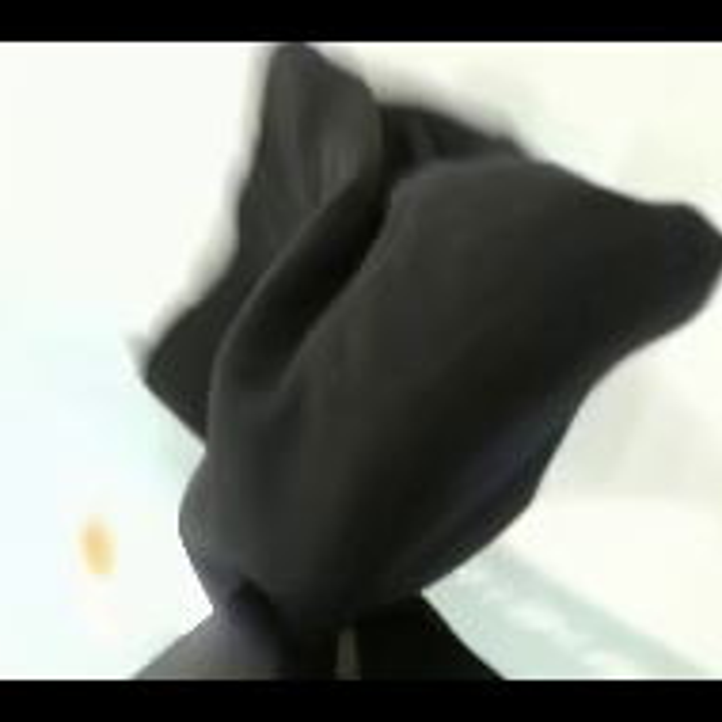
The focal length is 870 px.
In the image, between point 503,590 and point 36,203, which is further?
point 36,203

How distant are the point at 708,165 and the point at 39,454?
1.493ft

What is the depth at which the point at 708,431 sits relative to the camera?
31.8 cm

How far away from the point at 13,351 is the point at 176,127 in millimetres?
217

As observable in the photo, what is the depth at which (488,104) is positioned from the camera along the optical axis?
36.4 cm

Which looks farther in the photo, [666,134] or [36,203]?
[36,203]

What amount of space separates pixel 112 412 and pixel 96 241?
110 millimetres

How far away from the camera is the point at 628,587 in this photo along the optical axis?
0.333m

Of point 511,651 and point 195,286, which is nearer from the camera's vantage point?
point 511,651

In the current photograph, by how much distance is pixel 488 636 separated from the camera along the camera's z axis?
366mm

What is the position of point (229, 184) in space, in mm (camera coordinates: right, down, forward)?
(-71, -96, 476)

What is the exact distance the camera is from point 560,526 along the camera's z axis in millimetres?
349

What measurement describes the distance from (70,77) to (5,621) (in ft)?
1.244

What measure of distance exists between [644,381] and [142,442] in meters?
0.307

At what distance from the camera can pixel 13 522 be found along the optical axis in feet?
1.976

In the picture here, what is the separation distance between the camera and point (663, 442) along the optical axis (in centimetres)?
32.7

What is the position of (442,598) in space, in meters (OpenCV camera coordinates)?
(0.036, 0.104, 0.380)

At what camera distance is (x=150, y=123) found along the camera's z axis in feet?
1.697

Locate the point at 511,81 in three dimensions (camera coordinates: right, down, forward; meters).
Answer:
(0.059, -0.111, 0.357)

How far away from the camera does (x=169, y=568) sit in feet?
1.652

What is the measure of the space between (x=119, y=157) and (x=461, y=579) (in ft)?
1.093
